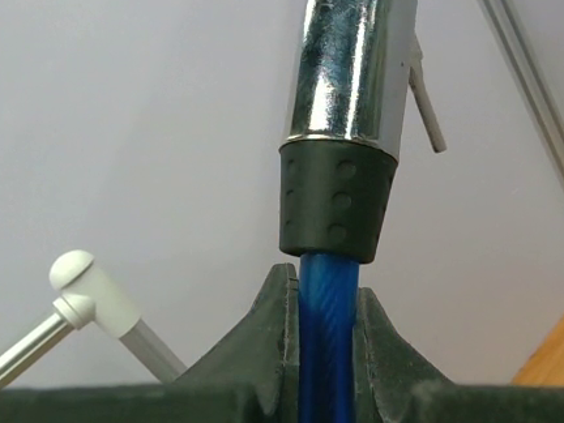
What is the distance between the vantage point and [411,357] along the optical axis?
0.09 meters

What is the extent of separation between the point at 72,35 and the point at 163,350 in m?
0.33

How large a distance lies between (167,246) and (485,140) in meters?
0.47

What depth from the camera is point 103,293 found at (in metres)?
0.38

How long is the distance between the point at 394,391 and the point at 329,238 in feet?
0.12

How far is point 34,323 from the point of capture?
0.57 m

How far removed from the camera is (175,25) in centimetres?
61.2

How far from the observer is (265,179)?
662 mm

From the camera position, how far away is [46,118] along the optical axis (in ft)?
1.86

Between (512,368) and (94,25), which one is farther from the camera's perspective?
(512,368)

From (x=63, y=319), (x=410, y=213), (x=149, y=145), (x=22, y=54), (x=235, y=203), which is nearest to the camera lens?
(x=63, y=319)

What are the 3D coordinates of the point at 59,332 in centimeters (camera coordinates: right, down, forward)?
(-14.2, 7.8, 37.5)

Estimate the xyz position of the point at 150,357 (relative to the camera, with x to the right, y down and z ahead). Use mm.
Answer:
(-92, 104, 410)

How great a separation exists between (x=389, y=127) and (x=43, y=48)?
534 mm

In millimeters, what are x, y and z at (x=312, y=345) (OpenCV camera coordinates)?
(6, 24, 99)

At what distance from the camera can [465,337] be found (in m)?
0.80

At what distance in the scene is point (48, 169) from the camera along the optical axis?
1.872 ft

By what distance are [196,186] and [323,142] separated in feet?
1.75

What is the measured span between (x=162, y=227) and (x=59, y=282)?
0.797ft

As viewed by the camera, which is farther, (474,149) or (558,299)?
(558,299)

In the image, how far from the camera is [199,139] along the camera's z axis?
62.8 centimetres

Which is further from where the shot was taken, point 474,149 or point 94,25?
point 474,149

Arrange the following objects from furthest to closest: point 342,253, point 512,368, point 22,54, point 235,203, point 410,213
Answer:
point 512,368 → point 410,213 → point 235,203 → point 22,54 → point 342,253
